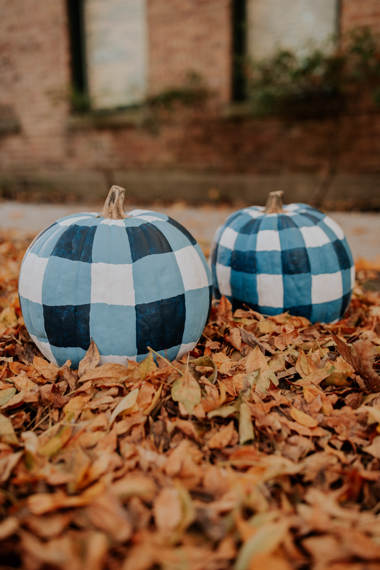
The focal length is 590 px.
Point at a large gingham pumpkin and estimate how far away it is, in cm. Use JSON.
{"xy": [114, 288], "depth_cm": 90.9}
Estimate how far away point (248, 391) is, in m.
0.879
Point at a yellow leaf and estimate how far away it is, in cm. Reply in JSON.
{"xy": [124, 405], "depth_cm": 83.9}
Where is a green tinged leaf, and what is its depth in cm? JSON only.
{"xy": [187, 391], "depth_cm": 85.9}
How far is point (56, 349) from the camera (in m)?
0.952
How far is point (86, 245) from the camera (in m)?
0.931
